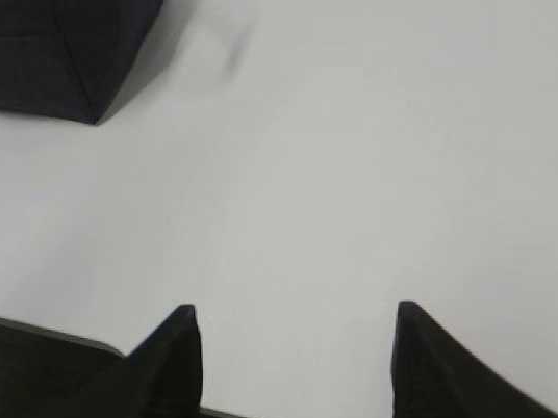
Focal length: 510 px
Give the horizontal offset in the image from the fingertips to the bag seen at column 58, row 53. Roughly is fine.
left: 17 cm
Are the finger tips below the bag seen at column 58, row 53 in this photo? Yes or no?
yes
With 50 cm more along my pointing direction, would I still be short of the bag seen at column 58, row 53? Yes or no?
no
